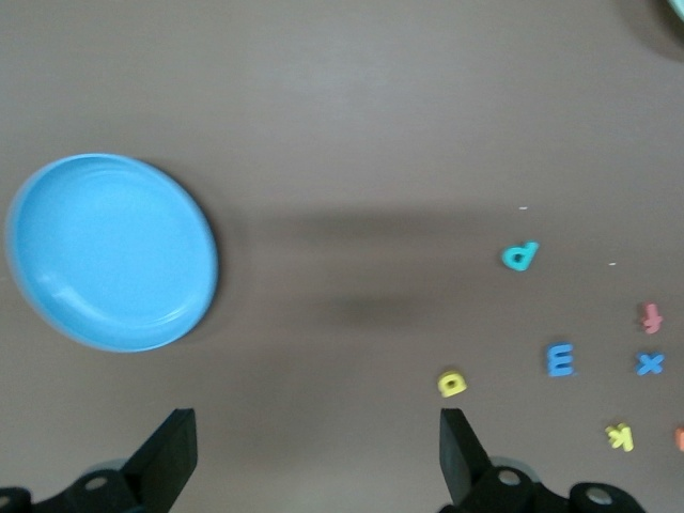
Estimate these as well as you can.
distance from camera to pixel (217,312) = 0.434 metres
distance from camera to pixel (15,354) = 0.454 metres
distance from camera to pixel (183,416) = 0.141 metres
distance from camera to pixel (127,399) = 0.466 metres
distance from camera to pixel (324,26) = 0.359 metres
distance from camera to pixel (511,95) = 0.371 metres
